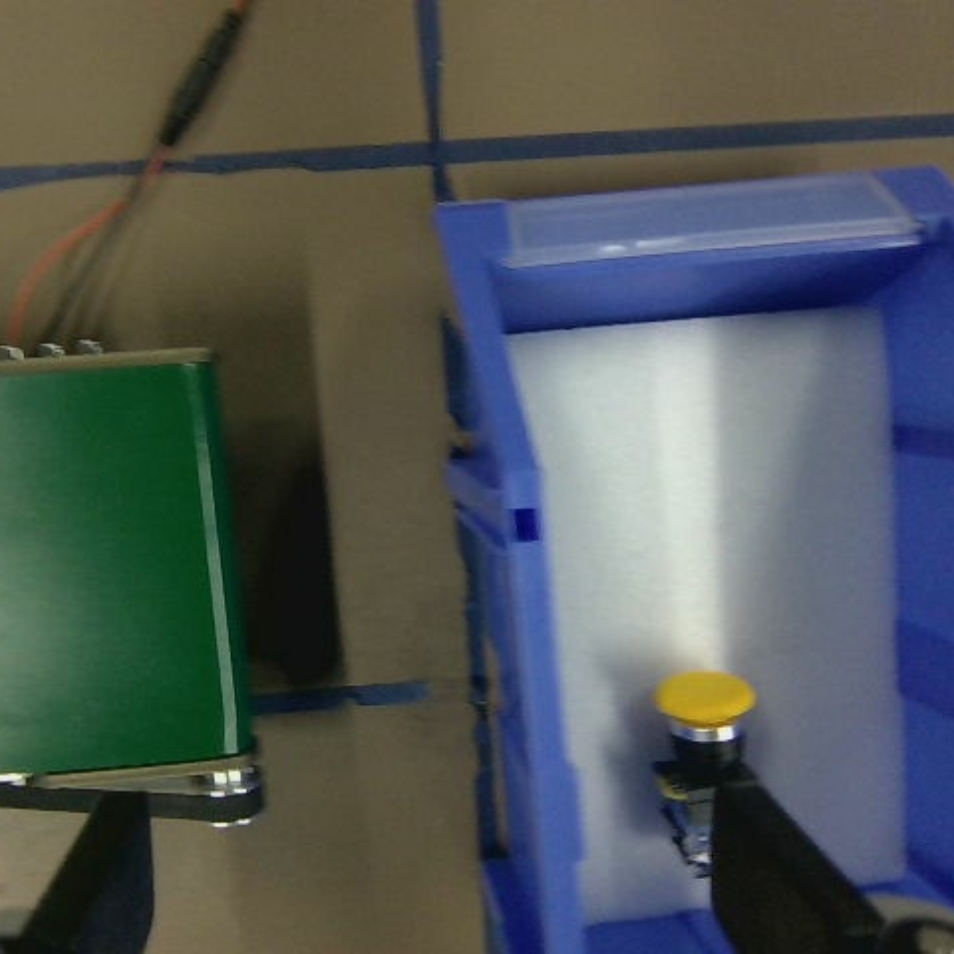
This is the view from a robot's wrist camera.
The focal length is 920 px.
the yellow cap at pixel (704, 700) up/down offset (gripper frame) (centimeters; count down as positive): 5.8
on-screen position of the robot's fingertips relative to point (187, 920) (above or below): above
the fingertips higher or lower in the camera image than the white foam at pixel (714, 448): lower
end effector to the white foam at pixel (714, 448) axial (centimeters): 23.6
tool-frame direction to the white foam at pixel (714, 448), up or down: up
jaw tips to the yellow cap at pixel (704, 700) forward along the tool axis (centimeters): 21.5
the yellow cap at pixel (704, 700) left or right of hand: right
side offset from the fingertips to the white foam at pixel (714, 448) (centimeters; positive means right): 13.8
